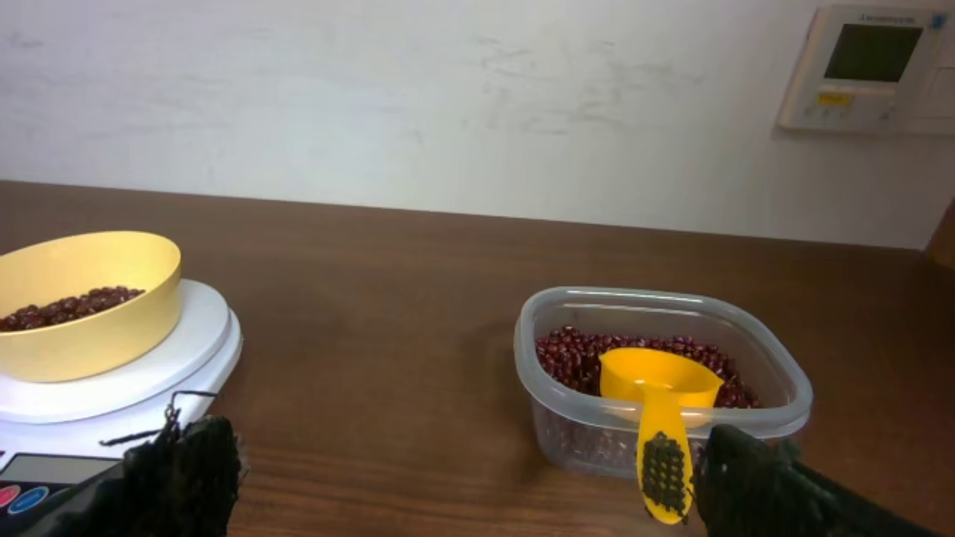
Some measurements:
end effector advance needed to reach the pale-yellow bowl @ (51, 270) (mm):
223
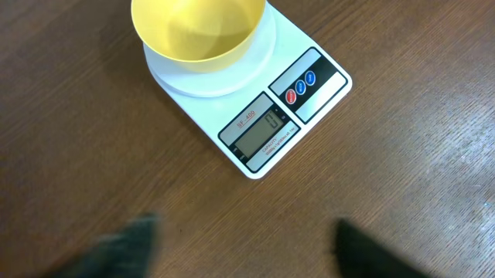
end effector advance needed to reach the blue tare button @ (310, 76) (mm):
197
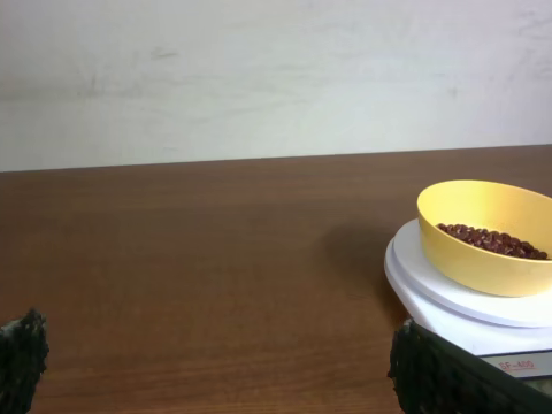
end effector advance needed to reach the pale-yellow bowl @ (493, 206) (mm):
240
